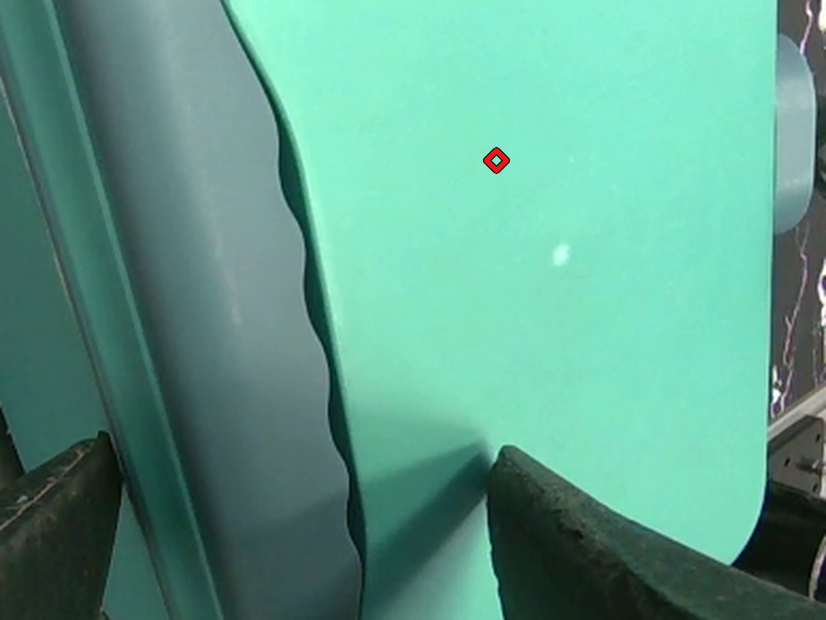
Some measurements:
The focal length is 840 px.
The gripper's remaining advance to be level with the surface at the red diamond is 28 millimeters.
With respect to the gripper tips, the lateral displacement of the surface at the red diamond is 32 millimeters to the right.
